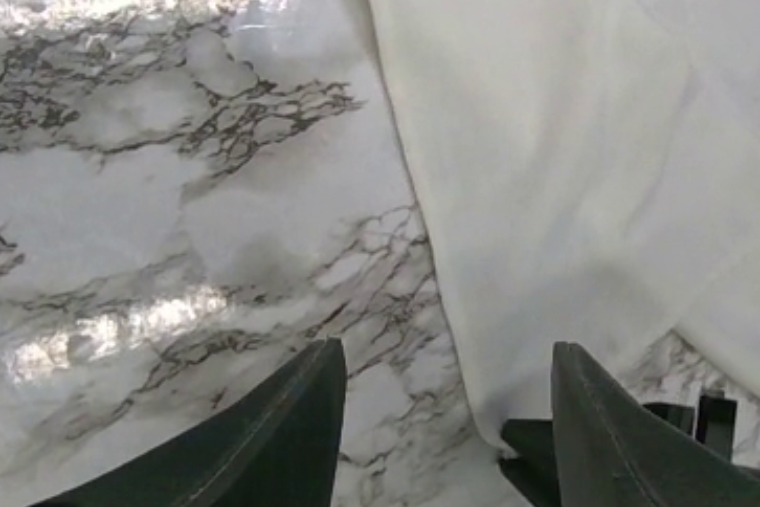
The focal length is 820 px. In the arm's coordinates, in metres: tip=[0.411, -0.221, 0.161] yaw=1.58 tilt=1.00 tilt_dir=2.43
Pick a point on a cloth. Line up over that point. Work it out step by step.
Cloth: pixel (589, 61)
Spot straight below the gripper: (125, 257)
Gap right in the picture: about 0.219 m
Gap up in the picture: about 0.063 m
Picture right, in the arm's axes = (cos(yaw), sin(yaw)) = (cos(1.58), sin(1.58)) = (-0.009, 1.000)
Picture up, in the arm's axes = (-sin(yaw), cos(yaw)) = (-1.000, -0.009)
Move = gap right * picture right + gap up * picture up = 0.219 * (-0.009, 1.000) + 0.063 * (-1.000, -0.009) = (-0.065, 0.218) m
New position = tip + move = (0.411, -0.221) + (-0.065, 0.218) = (0.346, -0.003) m
Length of the move = sqrt((-0.065)^2 + 0.218^2) = 0.227 m
Lined up to begin with (within 0.02 m)? 0.227 >= 0.02, so no
